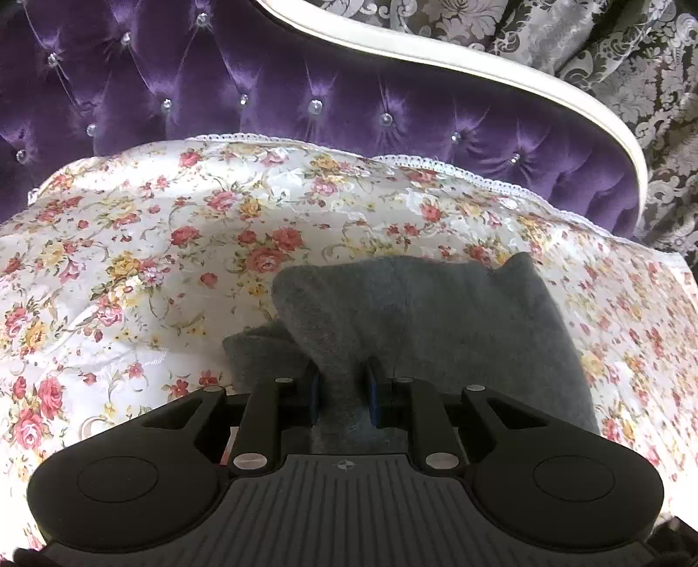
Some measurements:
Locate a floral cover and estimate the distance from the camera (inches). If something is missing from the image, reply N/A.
(174, 244), 9 inches
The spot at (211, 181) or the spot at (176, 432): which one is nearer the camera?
the spot at (176, 432)
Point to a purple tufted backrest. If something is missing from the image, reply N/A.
(261, 87)
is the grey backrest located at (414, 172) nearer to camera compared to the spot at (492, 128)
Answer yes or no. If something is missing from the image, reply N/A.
N/A
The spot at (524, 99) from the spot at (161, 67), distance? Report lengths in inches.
around 18 inches
